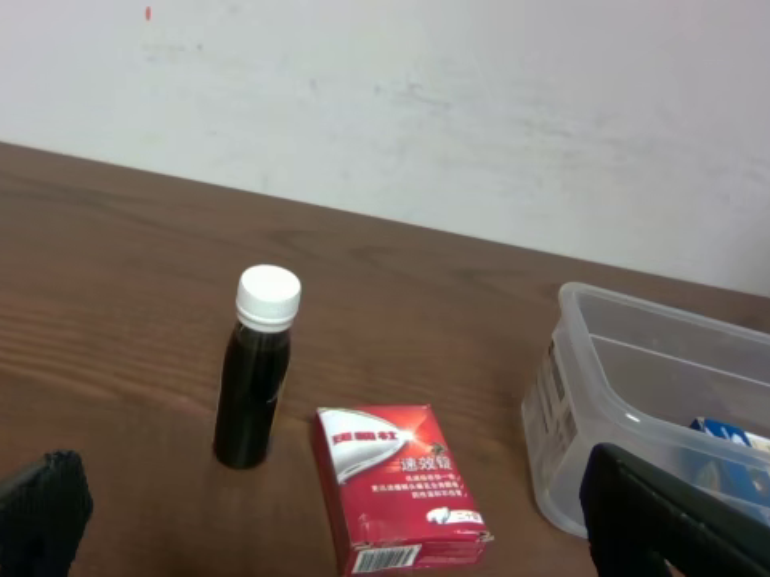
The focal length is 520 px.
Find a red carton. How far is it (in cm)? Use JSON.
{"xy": [406, 521], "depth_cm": 24.4}
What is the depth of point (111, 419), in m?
0.302
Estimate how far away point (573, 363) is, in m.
0.295
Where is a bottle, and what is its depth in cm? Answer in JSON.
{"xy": [257, 359], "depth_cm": 25.0}
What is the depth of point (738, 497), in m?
0.245
